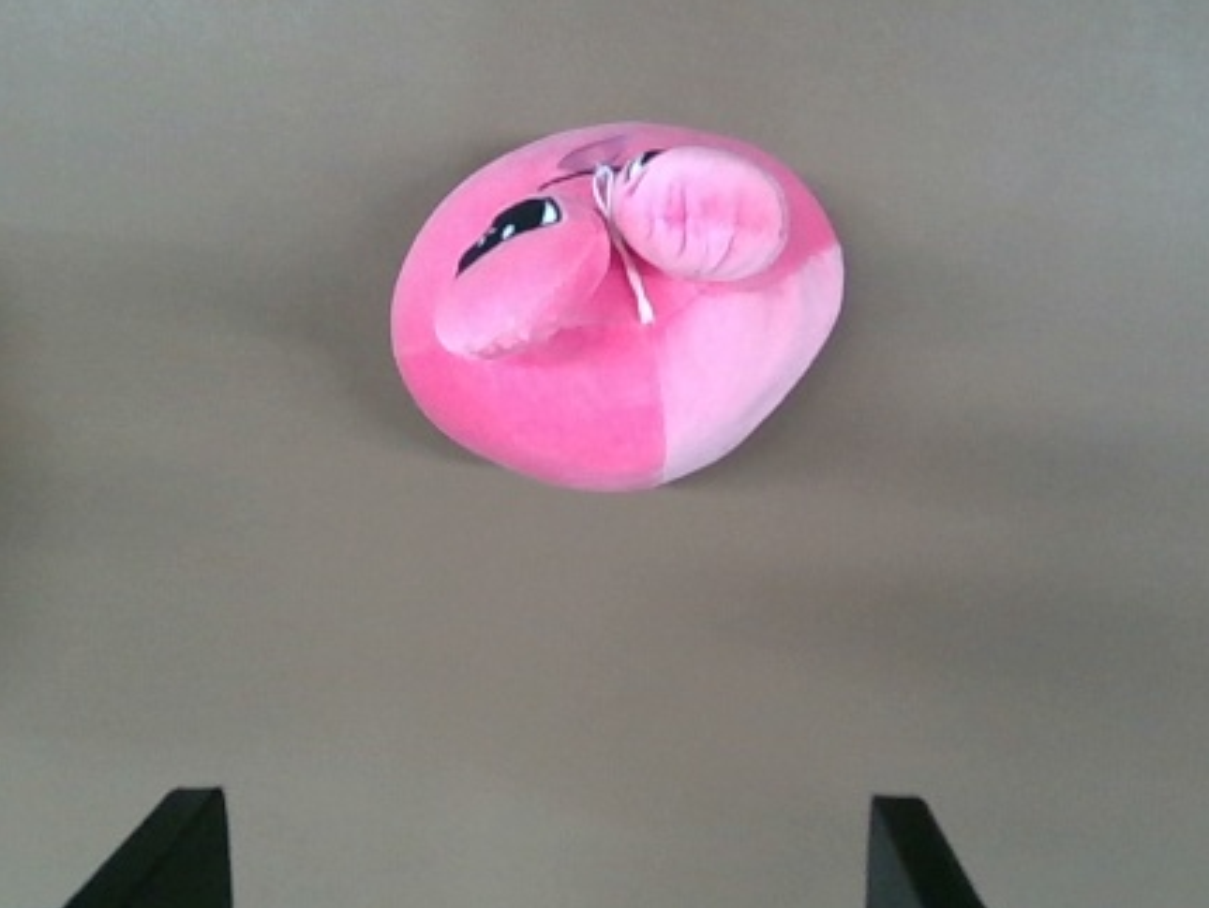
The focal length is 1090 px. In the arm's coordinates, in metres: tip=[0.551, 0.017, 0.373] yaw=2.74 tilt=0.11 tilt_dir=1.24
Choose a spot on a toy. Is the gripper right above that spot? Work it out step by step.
Toy: pixel (611, 302)
Where the gripper would land: (591, 446)
Error right in the image ≈ 0.009 m
Error up in the image ≈ 0.054 m
Image right, in the arm's axes = (cos(yaw), sin(yaw)) = (cos(2.74), sin(2.74)) = (-0.920, 0.391)
Image up, in the arm's axes = (-sin(yaw), cos(yaw)) = (-0.391, -0.920)
Move = error right * image right + error up * image up = 0.009 * (-0.920, 0.391) + 0.054 * (-0.391, -0.920) = (-0.029, -0.046) m
New position = tip + move = (0.551, 0.017) + (-0.029, -0.046) = (0.522, -0.029) m
Length of the move = sqrt((-0.029)^2 + (-0.046)^2) = 0.054 m
Lined up (within 0.02 m)? 0.054 >= 0.02, so no
